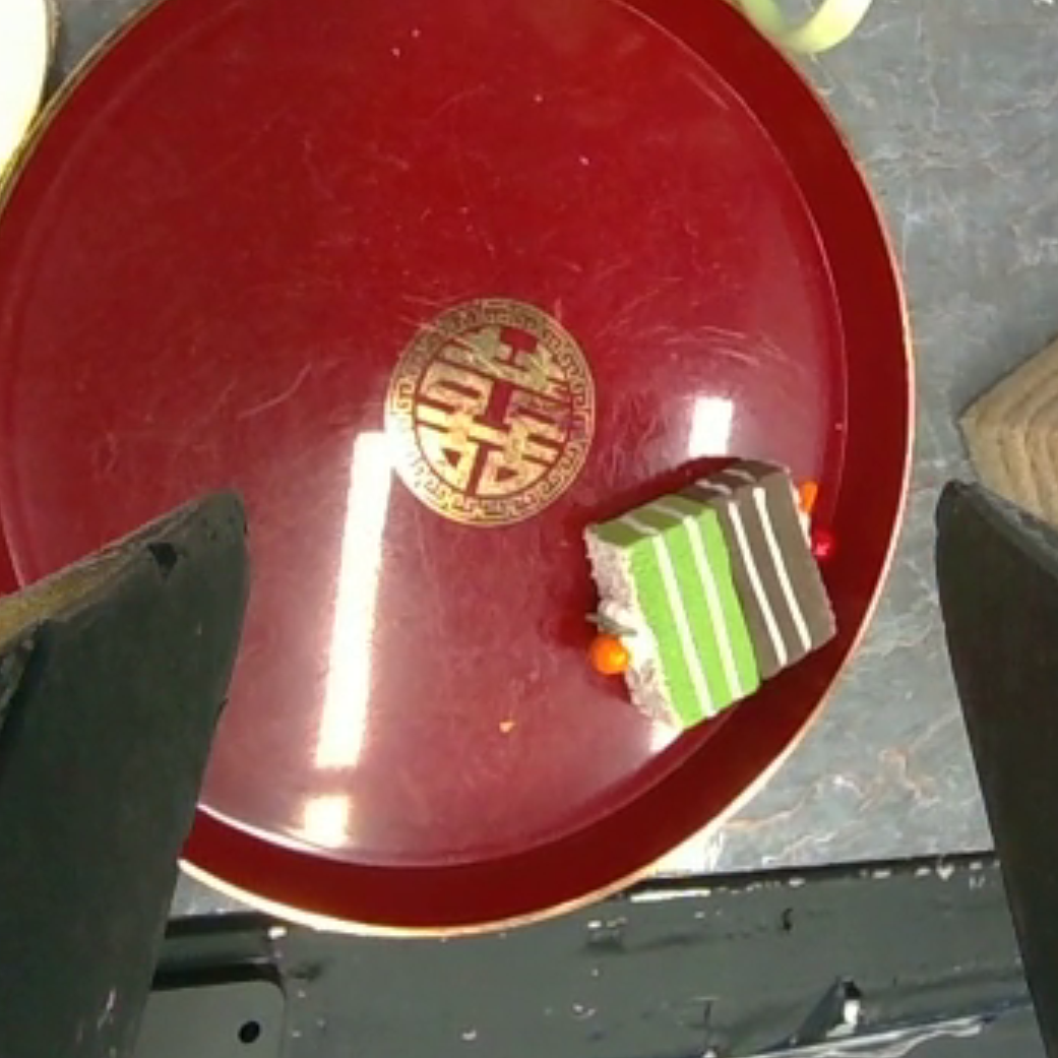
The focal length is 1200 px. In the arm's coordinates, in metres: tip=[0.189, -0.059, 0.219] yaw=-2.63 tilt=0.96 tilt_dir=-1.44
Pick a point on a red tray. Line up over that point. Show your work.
Red tray: pixel (407, 126)
Spot straight below the gripper: (235, 428)
Offset right in the image ~ 0.050 m
Offset up in the image ~ 0.089 m
Image right, in the arm's axes = (cos(yaw), sin(yaw)) = (cos(-2.63), sin(-2.63)) = (-0.872, -0.490)
Image up, in the arm's axes = (-sin(yaw), cos(yaw)) = (0.490, -0.872)
Move = offset right * image right + offset up * image up = 0.050 * (-0.872, -0.490) + 0.089 * (0.490, -0.872) = (0.000, -0.102) m
Target = tip + move = (0.189, -0.059) + (0.000, -0.102) = (0.189, -0.161) m
Length of the move = sqrt(0.000**2 + (-0.102)**2) = 0.102 m
Lined up already (within 0.02 m)? 0.102 >= 0.02, so no
